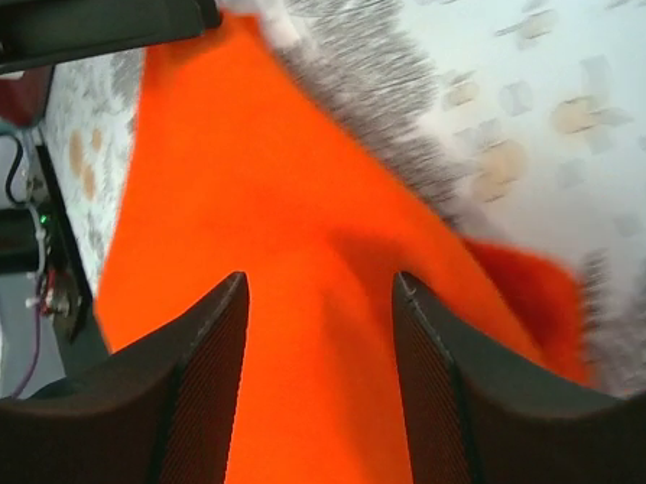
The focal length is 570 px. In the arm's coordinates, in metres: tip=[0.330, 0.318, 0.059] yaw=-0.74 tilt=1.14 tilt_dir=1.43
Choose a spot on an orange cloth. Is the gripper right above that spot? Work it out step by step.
Orange cloth: at (247, 182)
Going straight down, the gripper lands at: (433, 269)
Offset right in the picture: about -0.082 m
Offset up in the picture: about 0.028 m
Picture right, in the arm's axes = (cos(yaw), sin(yaw)) = (cos(-0.74), sin(-0.74)) = (0.738, -0.674)
Picture up, in the arm's axes = (-sin(yaw), cos(yaw)) = (0.674, 0.738)
Move = offset right * picture right + offset up * picture up = -0.082 * (0.738, -0.674) + 0.028 * (0.674, 0.738) = (-0.042, 0.076) m
New position = tip + move = (0.330, 0.318) + (-0.042, 0.076) = (0.288, 0.394) m
Distance to move = sqrt((-0.042)^2 + 0.076^2) = 0.087 m
Lined up (within 0.02 m)? 0.087 >= 0.02, so no
